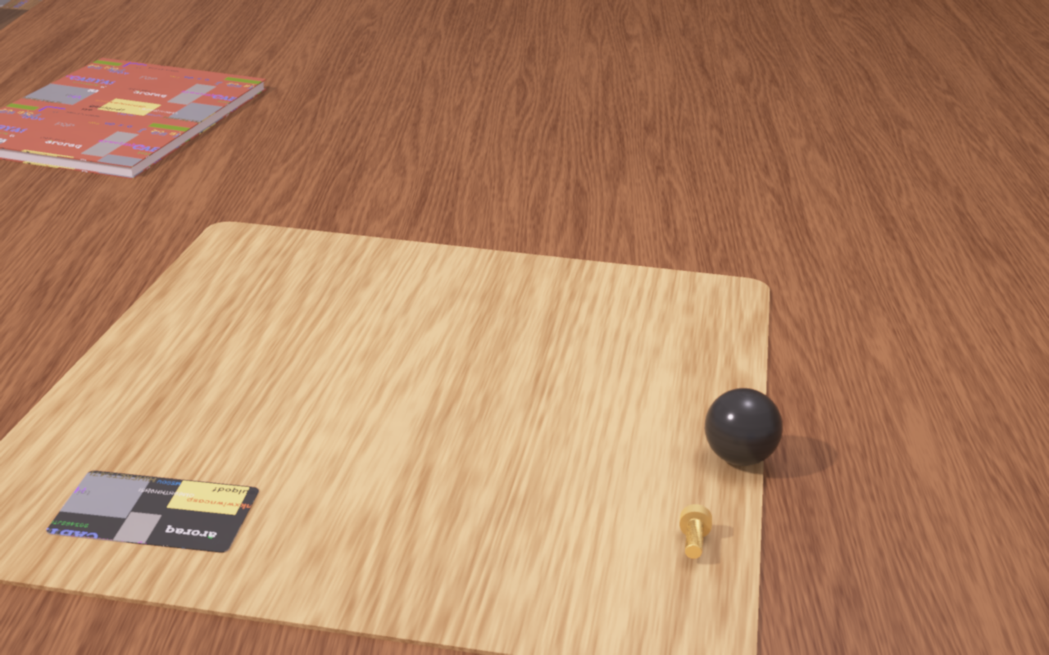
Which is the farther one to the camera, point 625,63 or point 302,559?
point 625,63

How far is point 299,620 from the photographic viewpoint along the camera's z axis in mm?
605

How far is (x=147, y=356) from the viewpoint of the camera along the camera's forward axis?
0.81 metres

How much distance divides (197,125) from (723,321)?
493 mm

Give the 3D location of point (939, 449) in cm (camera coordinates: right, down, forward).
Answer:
(22.1, 6.5, 75.8)

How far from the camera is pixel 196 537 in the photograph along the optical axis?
2.142 ft

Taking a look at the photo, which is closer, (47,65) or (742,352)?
(742,352)

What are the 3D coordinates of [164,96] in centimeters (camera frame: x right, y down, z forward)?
(-30.3, -19.5, 119.7)

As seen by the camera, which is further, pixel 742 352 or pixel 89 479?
pixel 742 352

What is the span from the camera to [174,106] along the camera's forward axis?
46.22 inches

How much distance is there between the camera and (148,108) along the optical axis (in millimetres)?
1167

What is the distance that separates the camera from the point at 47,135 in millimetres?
1099

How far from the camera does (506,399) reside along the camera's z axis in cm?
78.1

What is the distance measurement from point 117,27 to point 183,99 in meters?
0.27

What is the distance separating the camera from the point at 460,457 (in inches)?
28.58

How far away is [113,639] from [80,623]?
1.9 cm

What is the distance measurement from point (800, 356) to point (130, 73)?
693 mm
